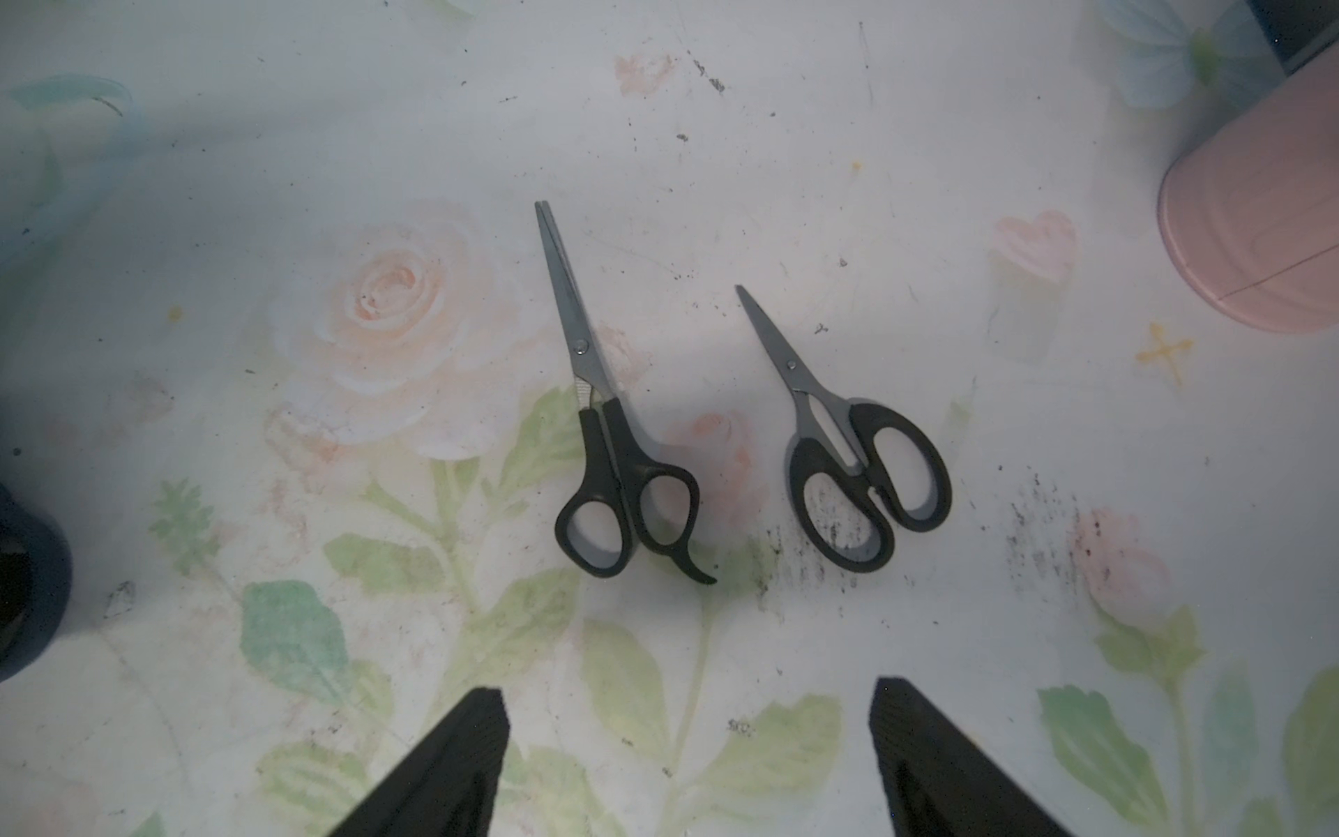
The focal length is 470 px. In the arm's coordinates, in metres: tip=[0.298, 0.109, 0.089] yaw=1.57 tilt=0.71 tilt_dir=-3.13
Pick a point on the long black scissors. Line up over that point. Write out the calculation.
Long black scissors: at (621, 469)
Spot straight below the gripper: (676, 636)
Offset right in the picture ≈ -0.022 m
Offset up in the picture ≈ 0.056 m
Picture right, in the arm's axes = (cos(yaw), sin(yaw)) = (cos(1.57), sin(1.57)) = (0.001, 1.000)
Picture up, in the arm's axes = (-sin(yaw), cos(yaw)) = (-1.000, 0.001)
Move = offset right × picture right + offset up × picture up = -0.022 × (0.001, 1.000) + 0.056 × (-1.000, 0.001) = (-0.056, -0.022) m
Target = tip + move = (0.298, 0.109) + (-0.056, -0.022) = (0.242, 0.087) m
Distance to move = √((-0.056)² + (-0.022)²) = 0.060 m
Lined up before the move (within 0.02 m)? 0.060 ≥ 0.02, so no
